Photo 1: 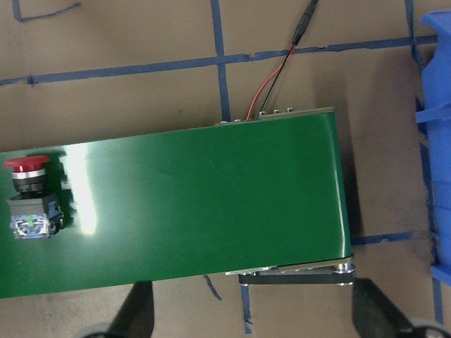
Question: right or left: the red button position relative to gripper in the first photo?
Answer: left

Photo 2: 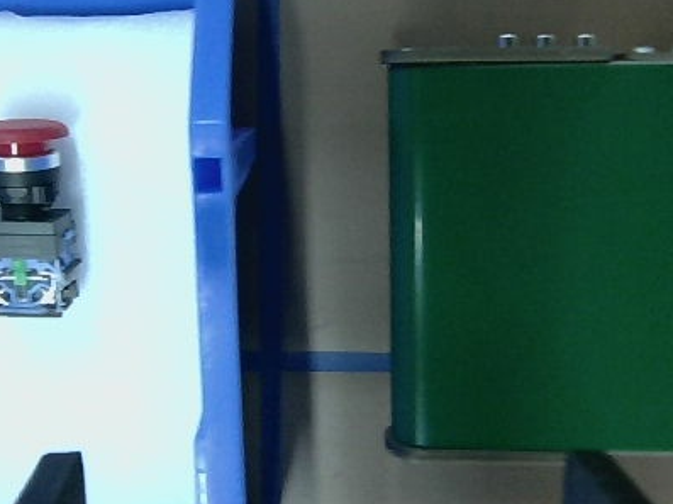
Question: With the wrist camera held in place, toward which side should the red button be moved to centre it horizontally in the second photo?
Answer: right

